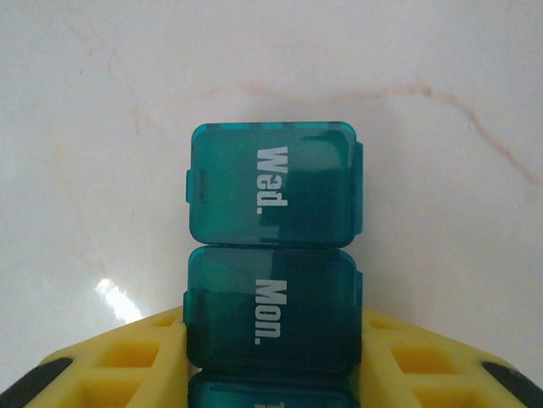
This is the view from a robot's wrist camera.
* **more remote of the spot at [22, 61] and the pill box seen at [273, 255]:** spot at [22, 61]
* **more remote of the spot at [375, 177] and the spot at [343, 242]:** spot at [375, 177]
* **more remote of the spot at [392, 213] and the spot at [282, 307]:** spot at [392, 213]
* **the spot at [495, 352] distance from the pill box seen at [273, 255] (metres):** 0.069
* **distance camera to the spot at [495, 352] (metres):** 0.090
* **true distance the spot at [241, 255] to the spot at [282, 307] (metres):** 0.015
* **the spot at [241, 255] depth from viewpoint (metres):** 0.075
